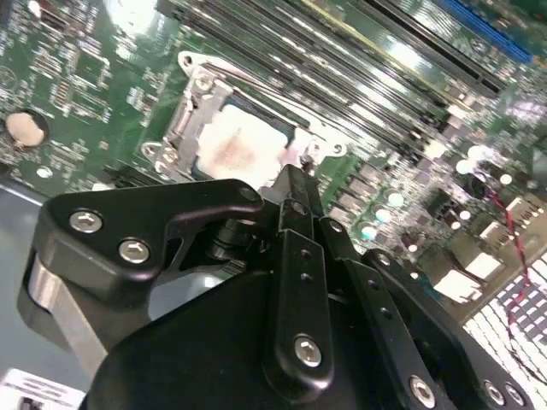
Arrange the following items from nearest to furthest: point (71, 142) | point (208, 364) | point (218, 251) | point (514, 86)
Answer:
1. point (208, 364)
2. point (218, 251)
3. point (514, 86)
4. point (71, 142)

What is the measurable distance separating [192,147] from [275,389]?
15.4 centimetres

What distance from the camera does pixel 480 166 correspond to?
0.199 meters

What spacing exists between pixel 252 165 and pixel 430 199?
0.368 feet

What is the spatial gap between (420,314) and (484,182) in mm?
135

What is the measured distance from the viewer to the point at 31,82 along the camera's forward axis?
0.613 feet

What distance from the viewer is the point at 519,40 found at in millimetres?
169

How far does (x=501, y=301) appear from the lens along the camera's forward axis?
0.190 m

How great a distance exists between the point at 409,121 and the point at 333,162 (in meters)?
0.047

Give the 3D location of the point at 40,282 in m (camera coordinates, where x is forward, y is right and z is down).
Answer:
(0.072, -0.050, 0.017)

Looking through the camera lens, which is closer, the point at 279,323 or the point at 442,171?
the point at 279,323

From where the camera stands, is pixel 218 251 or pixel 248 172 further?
pixel 248 172

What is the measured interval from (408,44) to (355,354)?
156 mm

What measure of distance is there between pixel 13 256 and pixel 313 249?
0.547 feet

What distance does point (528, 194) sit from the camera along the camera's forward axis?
7.65 inches

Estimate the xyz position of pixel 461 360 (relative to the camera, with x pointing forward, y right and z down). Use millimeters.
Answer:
(88, 50, 42)

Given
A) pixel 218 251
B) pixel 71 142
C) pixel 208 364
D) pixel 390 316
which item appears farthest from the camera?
pixel 71 142

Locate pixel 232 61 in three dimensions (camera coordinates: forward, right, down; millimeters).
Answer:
(177, -21, -74)

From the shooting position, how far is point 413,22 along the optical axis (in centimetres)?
16.5

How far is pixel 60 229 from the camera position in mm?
67

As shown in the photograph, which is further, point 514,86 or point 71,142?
point 71,142

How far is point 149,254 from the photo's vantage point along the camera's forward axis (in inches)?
2.88

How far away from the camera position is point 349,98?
7.25 inches
